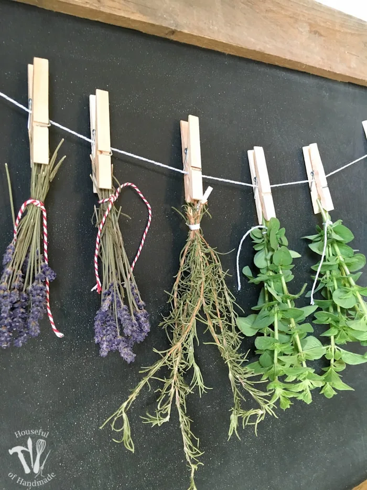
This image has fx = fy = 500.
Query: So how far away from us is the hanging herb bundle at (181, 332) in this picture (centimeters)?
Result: Roughly 43.4 centimetres from the viewpoint.
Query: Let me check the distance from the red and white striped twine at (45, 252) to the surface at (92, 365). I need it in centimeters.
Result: That's roughly 10.7 centimetres.
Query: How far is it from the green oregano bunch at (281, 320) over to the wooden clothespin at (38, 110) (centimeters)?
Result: roughly 28.7 centimetres
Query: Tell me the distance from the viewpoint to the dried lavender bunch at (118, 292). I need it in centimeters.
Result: I'd estimate 40.2 centimetres.
